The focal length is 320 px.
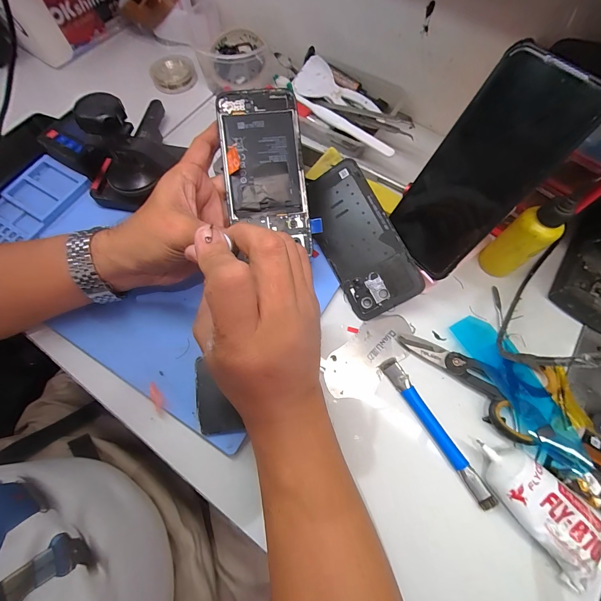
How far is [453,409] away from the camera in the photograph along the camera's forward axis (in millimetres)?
292

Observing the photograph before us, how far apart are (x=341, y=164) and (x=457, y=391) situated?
250 millimetres

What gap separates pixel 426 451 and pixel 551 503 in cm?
9.1

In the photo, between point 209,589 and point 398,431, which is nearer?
point 398,431

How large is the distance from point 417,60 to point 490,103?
0.598 ft

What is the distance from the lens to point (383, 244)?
1.020 ft

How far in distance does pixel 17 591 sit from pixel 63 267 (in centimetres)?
23.9

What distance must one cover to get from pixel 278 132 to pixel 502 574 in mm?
406

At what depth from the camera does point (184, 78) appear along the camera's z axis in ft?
1.452

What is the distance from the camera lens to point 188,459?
278 mm

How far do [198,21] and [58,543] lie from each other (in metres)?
0.609

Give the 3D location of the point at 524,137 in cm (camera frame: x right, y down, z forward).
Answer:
(15.9, -11.6, 22.5)

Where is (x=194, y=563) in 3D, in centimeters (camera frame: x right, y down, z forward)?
(-12.0, 29.9, 36.1)

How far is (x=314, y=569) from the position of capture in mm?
196

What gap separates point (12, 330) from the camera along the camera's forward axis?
0.990 ft

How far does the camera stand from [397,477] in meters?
0.275

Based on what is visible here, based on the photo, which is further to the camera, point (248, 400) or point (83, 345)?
point (83, 345)

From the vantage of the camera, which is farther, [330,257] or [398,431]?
[330,257]

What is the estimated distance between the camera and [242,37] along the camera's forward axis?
0.441 meters

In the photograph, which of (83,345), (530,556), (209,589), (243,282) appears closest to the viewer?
(243,282)

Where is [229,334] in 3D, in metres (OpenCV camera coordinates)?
(-0.035, 0.017, 0.157)

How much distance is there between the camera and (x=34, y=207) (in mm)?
356

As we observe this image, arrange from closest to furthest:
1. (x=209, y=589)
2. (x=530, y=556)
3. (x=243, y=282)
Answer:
(x=243, y=282) < (x=530, y=556) < (x=209, y=589)
